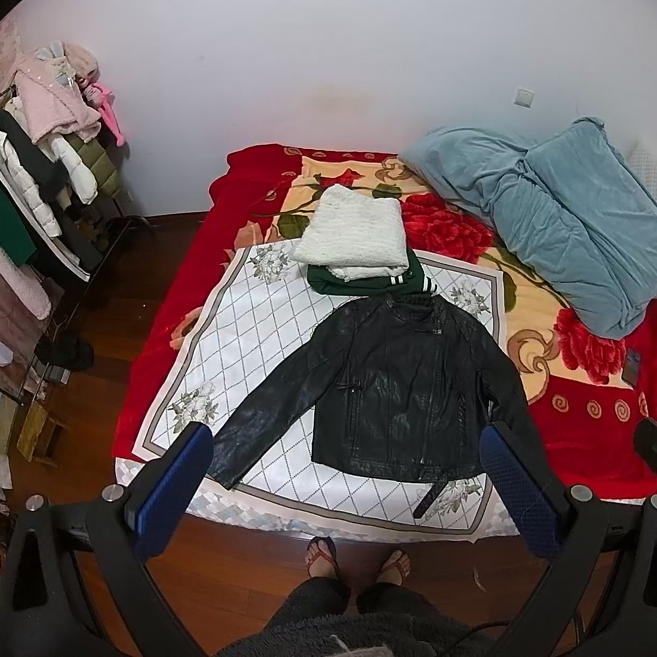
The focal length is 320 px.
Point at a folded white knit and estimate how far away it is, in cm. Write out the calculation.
Pixel: (353, 231)
Endpoints: (309, 224), (406, 249)
Apparent size = sqrt((406 - 309)**2 + (249 - 224)**2) = 100 px
Actual size ~ 33.8 cm
Depth = focal length * actual size / apparent size = 320 * 33.8 / 100 = 108.2 cm
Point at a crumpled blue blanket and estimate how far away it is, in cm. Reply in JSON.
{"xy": [569, 224], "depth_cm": 100.5}
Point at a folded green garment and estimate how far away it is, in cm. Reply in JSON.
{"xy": [369, 282], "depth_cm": 105.6}
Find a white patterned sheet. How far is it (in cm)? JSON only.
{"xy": [257, 330], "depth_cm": 103.0}
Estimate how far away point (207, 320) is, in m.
1.023
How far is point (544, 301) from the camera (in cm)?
106.9
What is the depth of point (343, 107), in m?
1.375
